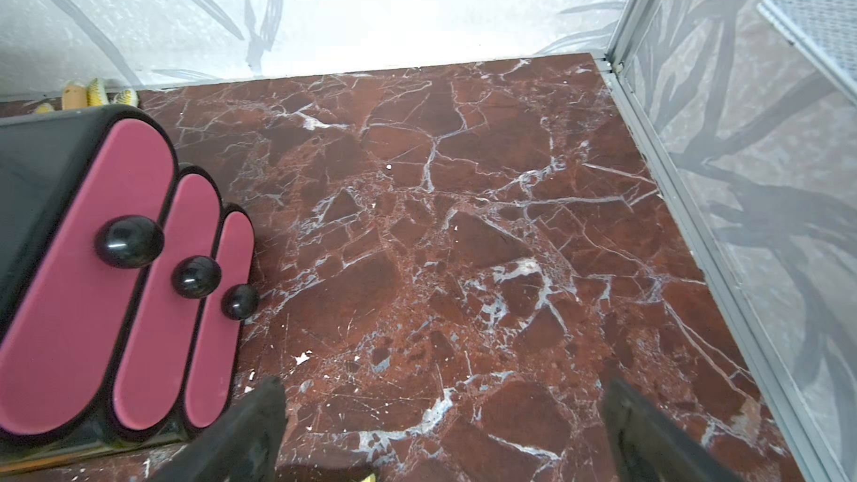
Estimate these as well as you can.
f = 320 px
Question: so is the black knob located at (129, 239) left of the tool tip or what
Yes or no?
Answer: yes

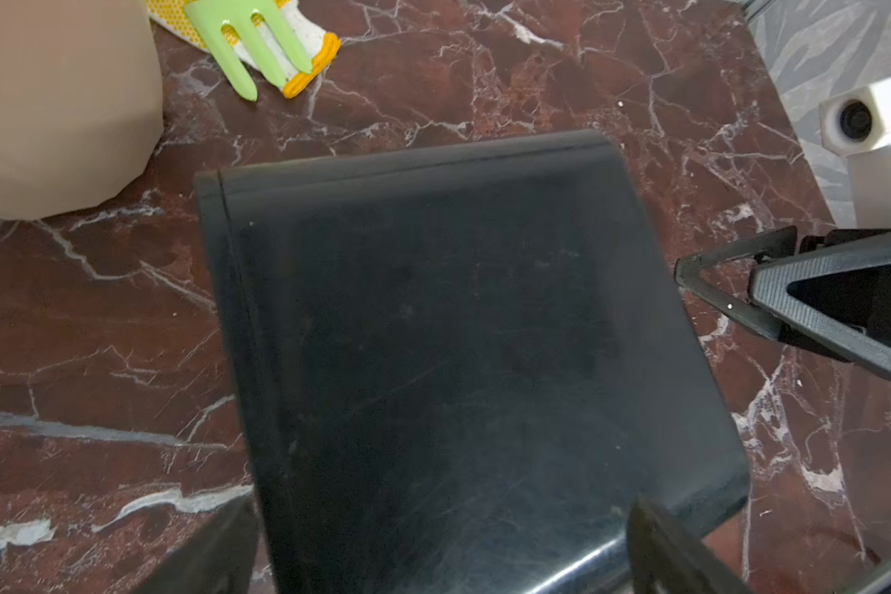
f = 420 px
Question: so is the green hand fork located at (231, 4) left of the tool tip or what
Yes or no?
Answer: yes

